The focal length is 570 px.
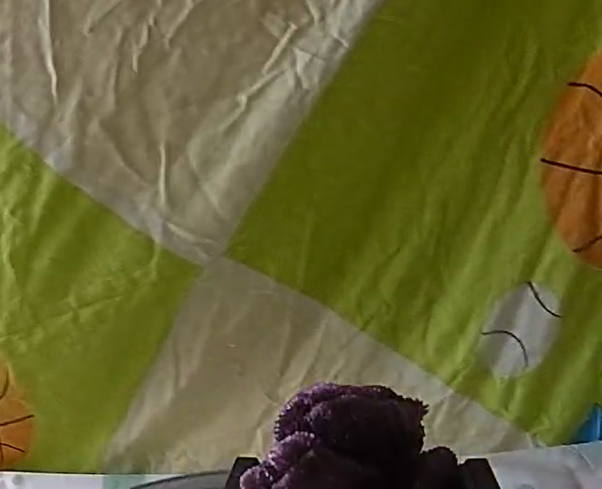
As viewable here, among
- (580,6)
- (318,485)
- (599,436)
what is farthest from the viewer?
(599,436)

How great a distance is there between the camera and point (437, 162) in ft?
1.219

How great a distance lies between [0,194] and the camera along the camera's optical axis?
1.218 feet

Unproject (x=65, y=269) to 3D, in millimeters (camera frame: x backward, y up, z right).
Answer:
(-380, -13, -168)

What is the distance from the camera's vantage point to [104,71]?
1.162 feet

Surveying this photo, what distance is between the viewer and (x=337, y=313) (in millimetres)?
398

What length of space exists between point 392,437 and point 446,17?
12.28 inches

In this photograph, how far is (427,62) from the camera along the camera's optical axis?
352mm

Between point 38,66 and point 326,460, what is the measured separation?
362mm

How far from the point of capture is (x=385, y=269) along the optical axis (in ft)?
1.275

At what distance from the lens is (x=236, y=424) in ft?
1.381

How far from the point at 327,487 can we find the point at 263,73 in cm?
30.0

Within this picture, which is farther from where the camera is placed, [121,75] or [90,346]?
[90,346]

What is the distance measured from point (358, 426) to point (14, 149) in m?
0.356

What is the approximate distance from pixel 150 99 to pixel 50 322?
0.580 feet

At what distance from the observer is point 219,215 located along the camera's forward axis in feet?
1.216

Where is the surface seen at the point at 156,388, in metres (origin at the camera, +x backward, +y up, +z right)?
(-0.414, -0.107, -0.112)

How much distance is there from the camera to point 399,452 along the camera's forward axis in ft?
0.344

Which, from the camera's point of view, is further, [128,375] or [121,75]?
[128,375]

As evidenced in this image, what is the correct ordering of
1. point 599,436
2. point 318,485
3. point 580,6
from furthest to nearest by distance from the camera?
point 599,436 → point 580,6 → point 318,485

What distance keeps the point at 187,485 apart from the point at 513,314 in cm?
24.6

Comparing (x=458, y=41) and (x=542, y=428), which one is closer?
(x=458, y=41)

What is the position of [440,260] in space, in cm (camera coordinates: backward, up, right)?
(-38.2, -1.0, 9.6)
